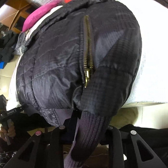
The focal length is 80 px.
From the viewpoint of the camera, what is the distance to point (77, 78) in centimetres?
10.7

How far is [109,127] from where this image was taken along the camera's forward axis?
0.070 metres

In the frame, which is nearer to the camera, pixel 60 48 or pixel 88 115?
pixel 88 115

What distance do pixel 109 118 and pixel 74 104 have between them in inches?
2.44

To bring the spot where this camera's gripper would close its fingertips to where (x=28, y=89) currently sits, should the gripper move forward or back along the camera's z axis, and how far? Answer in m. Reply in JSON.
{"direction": "forward", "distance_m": 0.052}

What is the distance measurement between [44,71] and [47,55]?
3.4 cm

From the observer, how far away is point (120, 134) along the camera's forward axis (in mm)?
59

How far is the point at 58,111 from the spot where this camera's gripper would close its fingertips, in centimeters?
5.3

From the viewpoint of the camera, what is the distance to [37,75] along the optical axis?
151mm

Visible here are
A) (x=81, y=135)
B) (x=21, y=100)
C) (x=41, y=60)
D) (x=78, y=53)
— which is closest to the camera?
(x=81, y=135)

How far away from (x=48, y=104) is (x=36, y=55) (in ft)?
0.453

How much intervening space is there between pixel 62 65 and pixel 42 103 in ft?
0.304

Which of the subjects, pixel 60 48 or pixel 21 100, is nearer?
pixel 60 48

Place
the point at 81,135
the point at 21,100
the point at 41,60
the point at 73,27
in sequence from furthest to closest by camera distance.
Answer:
1. the point at 21,100
2. the point at 41,60
3. the point at 73,27
4. the point at 81,135

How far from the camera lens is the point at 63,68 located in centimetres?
11.6

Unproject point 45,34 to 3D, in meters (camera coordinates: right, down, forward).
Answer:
(-0.129, -0.171, 0.208)

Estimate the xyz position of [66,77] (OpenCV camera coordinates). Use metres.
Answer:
(-0.025, -0.010, 0.112)

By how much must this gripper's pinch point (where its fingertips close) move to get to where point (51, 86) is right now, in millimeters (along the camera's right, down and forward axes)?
(-59, -44, 2)

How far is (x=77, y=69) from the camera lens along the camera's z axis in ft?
0.350

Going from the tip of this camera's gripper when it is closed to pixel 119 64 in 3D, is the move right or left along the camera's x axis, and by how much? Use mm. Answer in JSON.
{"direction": "right", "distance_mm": 34}

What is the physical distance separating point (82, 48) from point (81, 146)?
120mm

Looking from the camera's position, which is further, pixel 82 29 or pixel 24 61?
pixel 24 61

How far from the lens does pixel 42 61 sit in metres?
0.150

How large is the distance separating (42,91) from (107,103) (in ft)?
0.422

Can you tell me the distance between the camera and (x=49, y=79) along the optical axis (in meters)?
0.129

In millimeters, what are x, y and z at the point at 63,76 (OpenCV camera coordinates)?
(-29, -11, 114)

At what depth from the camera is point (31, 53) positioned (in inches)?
8.84
